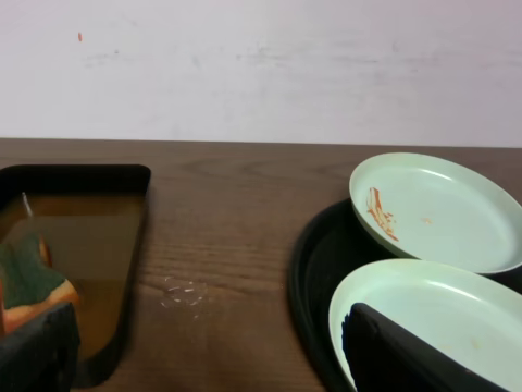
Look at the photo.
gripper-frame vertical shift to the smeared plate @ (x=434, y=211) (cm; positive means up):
-11.9
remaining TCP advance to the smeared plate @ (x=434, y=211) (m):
0.282
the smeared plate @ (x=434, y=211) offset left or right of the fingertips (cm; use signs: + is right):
25.4
